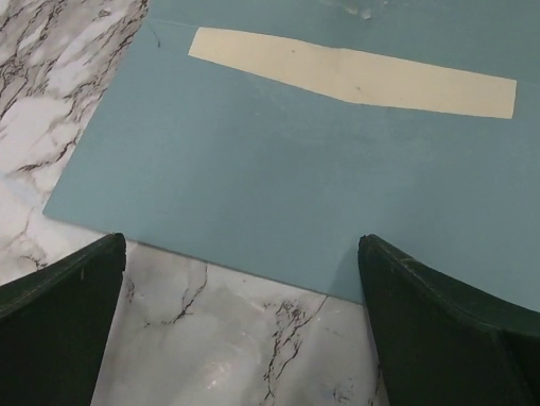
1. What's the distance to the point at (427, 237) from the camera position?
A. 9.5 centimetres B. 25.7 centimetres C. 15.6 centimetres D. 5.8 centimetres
C
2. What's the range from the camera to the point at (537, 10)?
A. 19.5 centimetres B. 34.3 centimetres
A
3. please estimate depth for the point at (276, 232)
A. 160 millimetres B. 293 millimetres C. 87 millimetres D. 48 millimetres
A
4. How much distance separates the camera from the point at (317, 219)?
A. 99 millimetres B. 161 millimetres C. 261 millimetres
B
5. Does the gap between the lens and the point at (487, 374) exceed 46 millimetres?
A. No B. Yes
B
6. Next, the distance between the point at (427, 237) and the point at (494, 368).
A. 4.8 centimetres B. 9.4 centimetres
B
